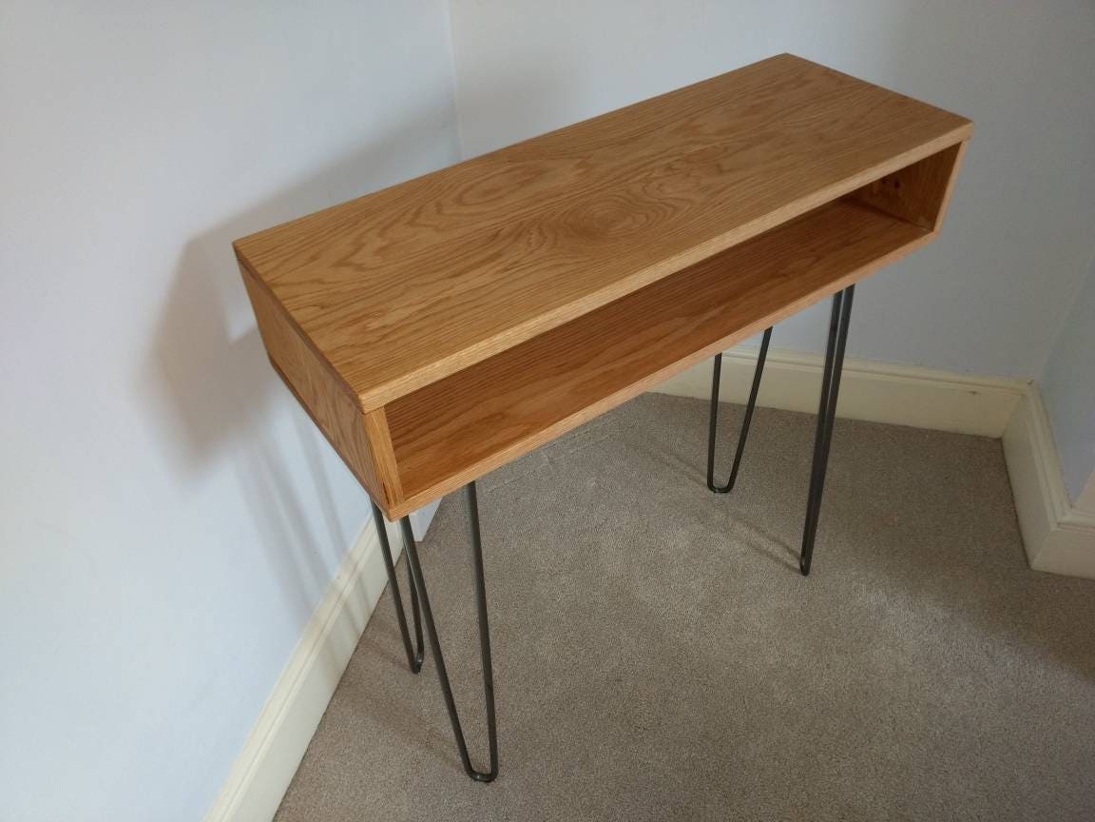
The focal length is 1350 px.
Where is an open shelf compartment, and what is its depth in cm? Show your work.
Location: (657, 333)
Opposite edges: (394, 460), (959, 153)
Size in pixels = √((959 - 394)² + (460 - 153)²) = 643 px
True size ≈ 83.7 cm
Distance from the camera = focal length · true size / size in pixels = 1350 · 83.7 / 643 = 175.7 cm
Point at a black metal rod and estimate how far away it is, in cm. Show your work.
Location: (482, 642)
Opposite edges: (467, 487), (480, 780)
Size in pixels = √((480 - 467)² + (780 - 487)²) = 293 px
True size ≈ 40.2 cm
Distance from the camera = focal length · true size / size in pixels = 1350 · 40.2 / 293 = 185.2 cm
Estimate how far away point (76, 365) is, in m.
1.501
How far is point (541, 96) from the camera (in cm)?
239.4
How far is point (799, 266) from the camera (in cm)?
185.5
